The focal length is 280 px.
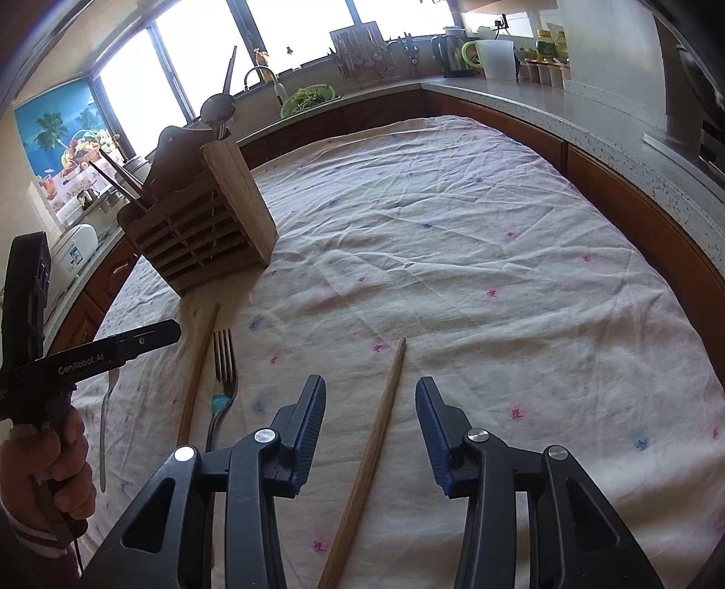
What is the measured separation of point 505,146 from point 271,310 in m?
0.37

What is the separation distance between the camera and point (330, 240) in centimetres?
26.1

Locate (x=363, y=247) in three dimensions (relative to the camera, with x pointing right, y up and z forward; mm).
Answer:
(-5, 56, 240)

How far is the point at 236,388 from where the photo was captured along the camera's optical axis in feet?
0.59

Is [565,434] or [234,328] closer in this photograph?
[565,434]

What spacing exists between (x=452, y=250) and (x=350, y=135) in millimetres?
390

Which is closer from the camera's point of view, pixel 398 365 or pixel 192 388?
pixel 398 365

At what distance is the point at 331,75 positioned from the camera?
1175 millimetres

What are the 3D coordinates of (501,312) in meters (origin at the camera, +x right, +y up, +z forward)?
(0.082, -0.001, 0.158)

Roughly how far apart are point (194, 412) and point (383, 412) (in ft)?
0.48

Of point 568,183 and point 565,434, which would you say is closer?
point 565,434

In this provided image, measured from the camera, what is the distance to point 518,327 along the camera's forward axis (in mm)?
148

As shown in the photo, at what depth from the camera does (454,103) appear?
0.63 m

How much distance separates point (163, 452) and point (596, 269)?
1.170 ft

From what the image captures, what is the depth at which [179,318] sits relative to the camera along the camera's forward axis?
10.25 inches

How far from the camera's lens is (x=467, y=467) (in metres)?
0.07

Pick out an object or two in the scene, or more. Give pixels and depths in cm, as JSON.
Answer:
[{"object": "paler chopstick", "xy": [385, 399], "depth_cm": 14.6}, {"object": "tablecloth", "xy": [453, 249], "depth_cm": 20.6}]

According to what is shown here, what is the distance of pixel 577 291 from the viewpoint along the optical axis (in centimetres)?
14.8
